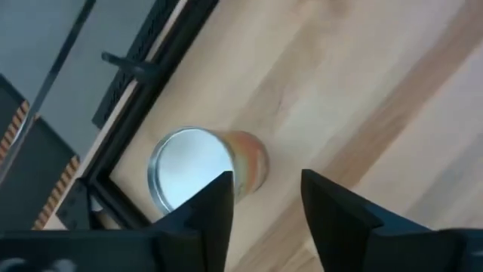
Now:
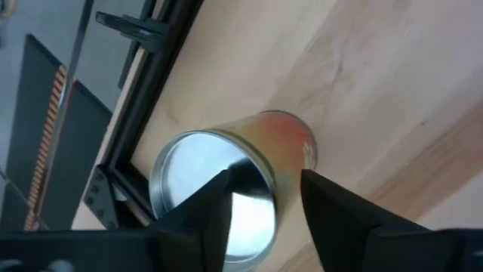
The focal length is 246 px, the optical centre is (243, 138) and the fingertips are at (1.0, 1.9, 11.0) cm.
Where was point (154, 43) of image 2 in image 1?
[146, 77]
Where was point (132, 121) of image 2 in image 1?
[117, 141]
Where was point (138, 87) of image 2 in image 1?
[127, 111]
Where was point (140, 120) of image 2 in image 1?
[124, 141]
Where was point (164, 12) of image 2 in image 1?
[156, 57]
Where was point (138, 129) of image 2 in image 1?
[121, 149]
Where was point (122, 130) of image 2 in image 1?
[107, 148]
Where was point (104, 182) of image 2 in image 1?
[82, 193]
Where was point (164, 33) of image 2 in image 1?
[155, 70]
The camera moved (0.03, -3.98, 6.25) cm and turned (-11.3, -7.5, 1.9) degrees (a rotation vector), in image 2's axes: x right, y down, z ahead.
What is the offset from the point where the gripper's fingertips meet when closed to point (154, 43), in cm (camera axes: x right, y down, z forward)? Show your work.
Match in image 1: (146, 77)
Lens distortion: small
With the camera's turn undone = (146, 77) rotated by (11.3, 7.5, -1.9) degrees = (174, 29)
Parallax in x = 174 - 154 = 20 px
Pixels from centre = 174 - 243 = -69 px
Depth = (focal length * move right - pixels from centre * move ahead) / parallax = (246 * 0.03 - (-69) * 6.25) / 20 = (7.38 - (-431.25)) / 20 = 438.63 / 20 = 21.9 cm
Right of the camera: about -8.1 cm
Down from the camera: about -8.5 cm
Offset = (right, down, depth) - fingertips = (-8.1, -8.5, 21.9) - (1.0, 1.9, 11.0) = (-9.1, -10.4, 10.9) cm
Between the fingers? no
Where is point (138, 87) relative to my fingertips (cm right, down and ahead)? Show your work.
Match in image 1: (127, 111)
Lens distortion: small
With the camera's turn undone = (127, 111) rotated by (11.3, 7.5, -1.9) degrees = (159, 66)
Parallax in x = 159 - 138 = 21 px
Pixels from centre = 159 - 243 = -84 px
Depth = (focal length * move right - pixels from centre * move ahead) / parallax = (246 * 0.03 - (-84) * 6.25) / 21 = (7.38 - (-525)) / 21 = 532.38 / 21 = 25.4 cm
Right of the camera = (x - centre x) * depth / focal length = (138 - 243) * 25.4 / 246 = -10.8 cm
Down from the camera = (y - centre y) * depth / focal length = (87 - 138) * 25.4 / 246 = -5.3 cm
Offset = (right, down, depth) - fingertips = (-10.8, -5.3, 25.4) - (1.0, 1.9, 11.0) = (-11.8, -7.2, 14.4) cm
Between the fingers? no
